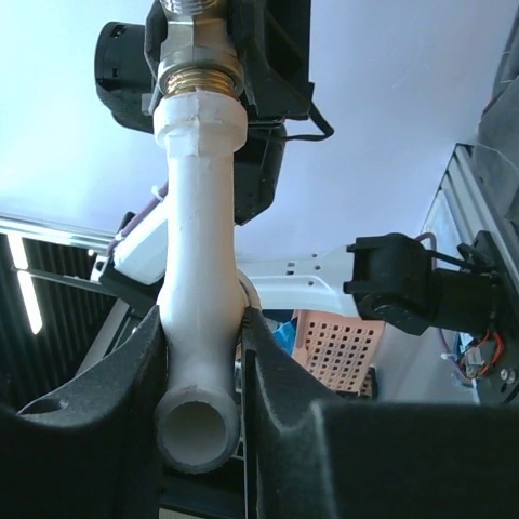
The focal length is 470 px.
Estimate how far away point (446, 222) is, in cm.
68.1
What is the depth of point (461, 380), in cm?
52.9
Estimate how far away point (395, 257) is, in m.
0.454
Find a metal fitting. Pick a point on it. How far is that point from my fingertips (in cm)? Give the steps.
Where the fingertips would meet: pixel (209, 318), depth ≈ 14.9 cm
Metal fitting: pixel (196, 51), depth ≈ 12.8 cm
Ahead = object depth − fingertip depth = 12.8 − 14.9 = -2.1 cm
Right of the fingertips ≈ -0.3 cm
Down from the fingertips ≈ -7.6 cm
Total distance = √(ahead² + right² + down²) = √((-2.1)² + (-0.3)² + (-7.6)²) = 7.9 cm
